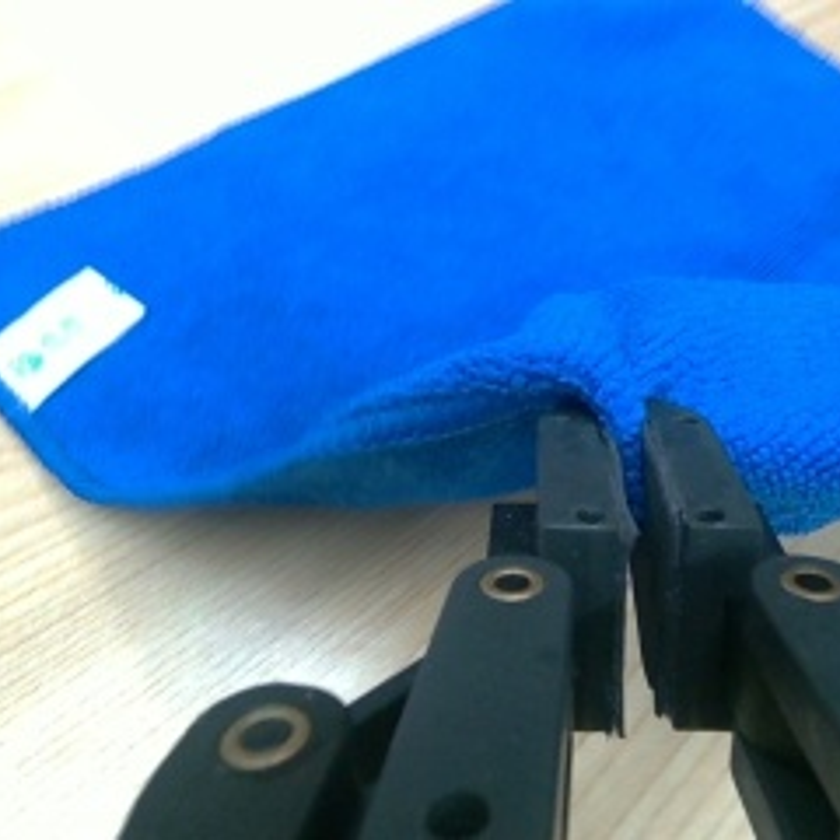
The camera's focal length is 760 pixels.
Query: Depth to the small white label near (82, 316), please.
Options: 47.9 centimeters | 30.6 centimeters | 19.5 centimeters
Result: 19.5 centimeters
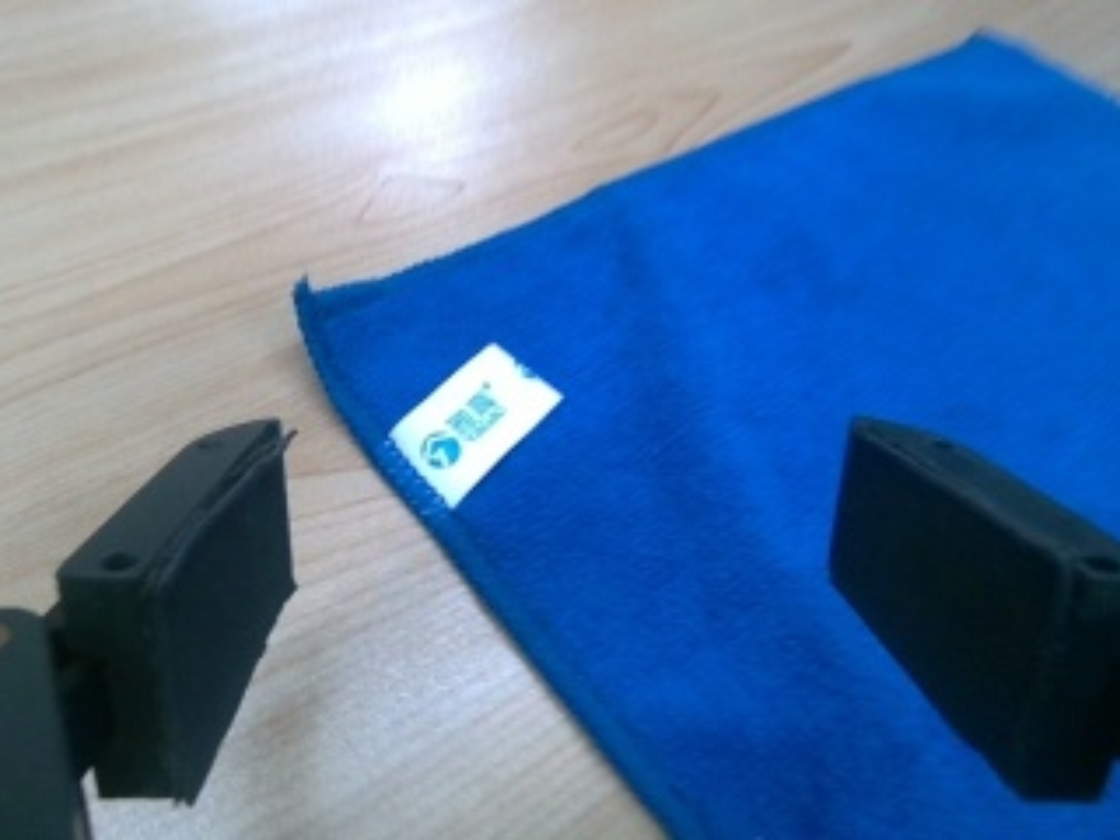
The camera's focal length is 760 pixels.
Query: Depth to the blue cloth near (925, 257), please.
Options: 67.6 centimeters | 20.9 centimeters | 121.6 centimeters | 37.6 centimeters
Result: 20.9 centimeters
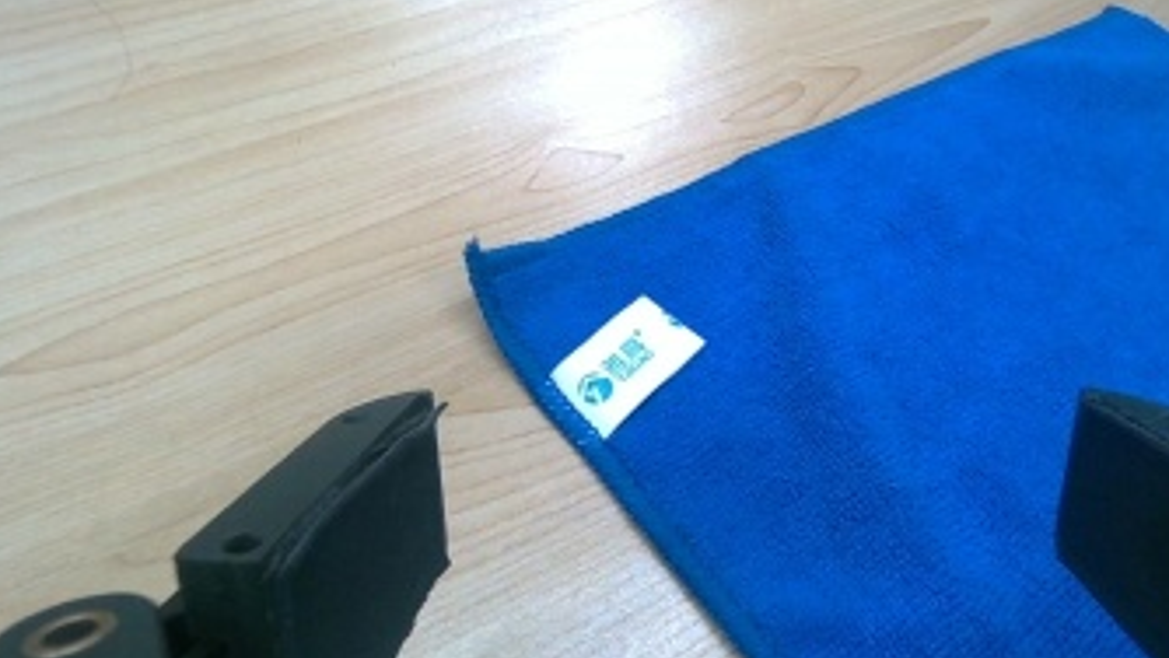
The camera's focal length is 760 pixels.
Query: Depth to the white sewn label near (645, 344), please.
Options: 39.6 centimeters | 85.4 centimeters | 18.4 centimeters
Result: 18.4 centimeters
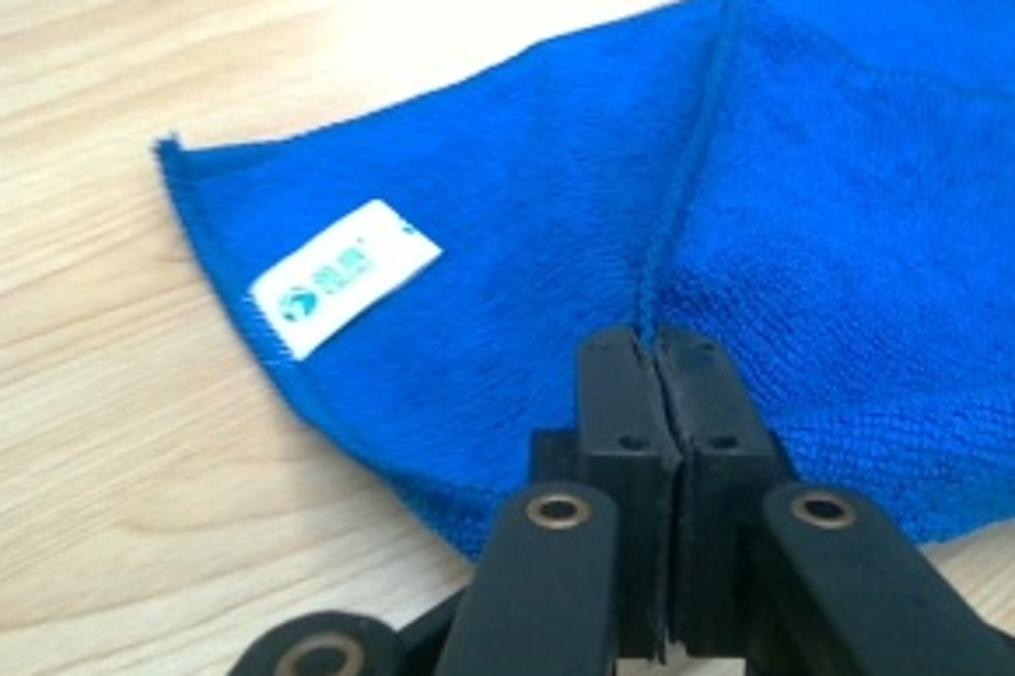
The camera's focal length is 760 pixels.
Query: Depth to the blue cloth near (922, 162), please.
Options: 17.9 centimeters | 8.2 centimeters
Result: 17.9 centimeters
